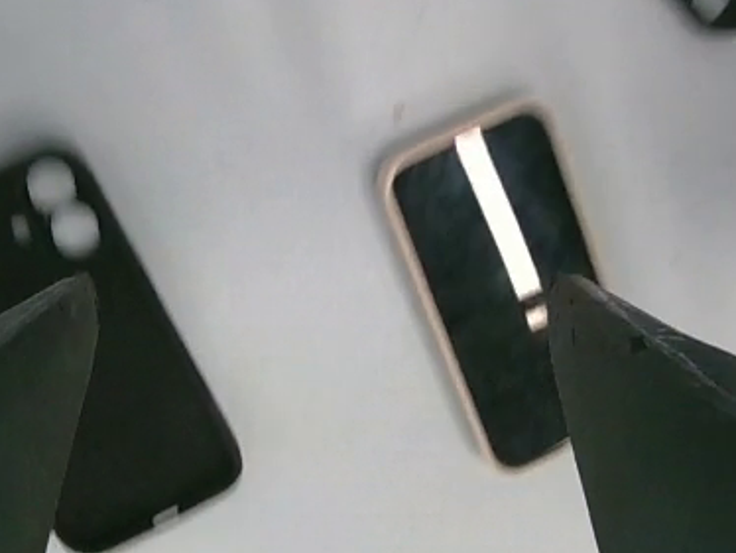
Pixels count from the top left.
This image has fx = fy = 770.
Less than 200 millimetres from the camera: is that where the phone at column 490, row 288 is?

No

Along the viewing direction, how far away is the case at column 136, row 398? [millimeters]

About 294 millimetres.

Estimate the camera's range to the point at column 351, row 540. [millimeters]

About 343 millimetres from the camera.

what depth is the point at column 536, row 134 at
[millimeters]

I'd say 301 millimetres.

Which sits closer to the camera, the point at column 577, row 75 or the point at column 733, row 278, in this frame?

The point at column 577, row 75 is nearer the lens.

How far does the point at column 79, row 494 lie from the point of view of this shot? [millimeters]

The point at column 79, row 494 sits about 300 millimetres away.

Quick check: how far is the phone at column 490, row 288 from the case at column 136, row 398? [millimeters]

It comes to 145 millimetres.

